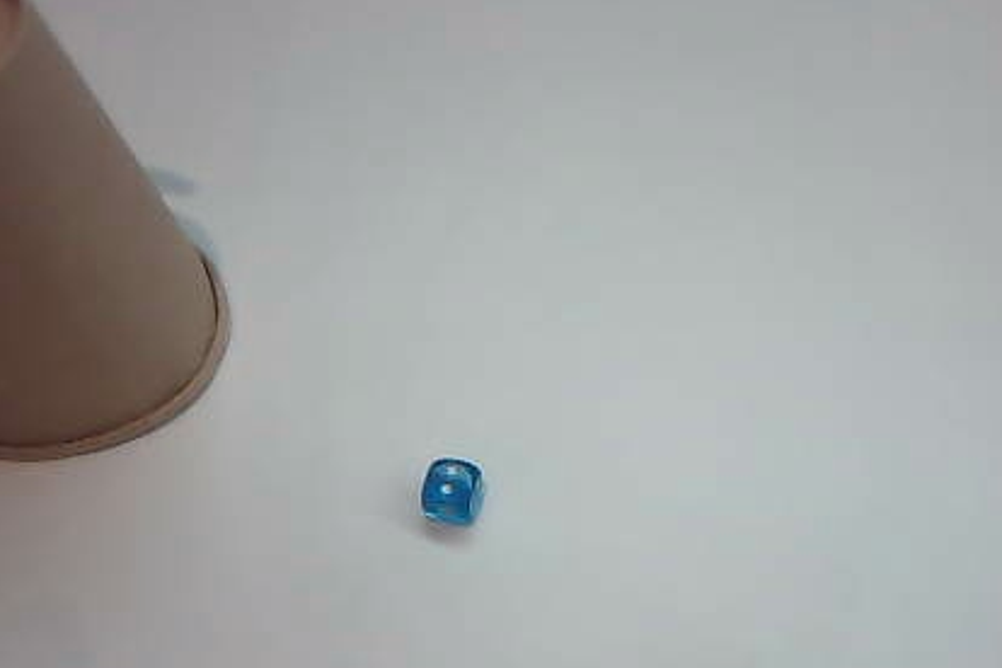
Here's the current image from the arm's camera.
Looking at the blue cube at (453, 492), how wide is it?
0.014 metres
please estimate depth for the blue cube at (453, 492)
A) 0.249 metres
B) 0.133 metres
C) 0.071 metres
A
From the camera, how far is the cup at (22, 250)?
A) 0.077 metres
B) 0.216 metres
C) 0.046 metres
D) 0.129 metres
B
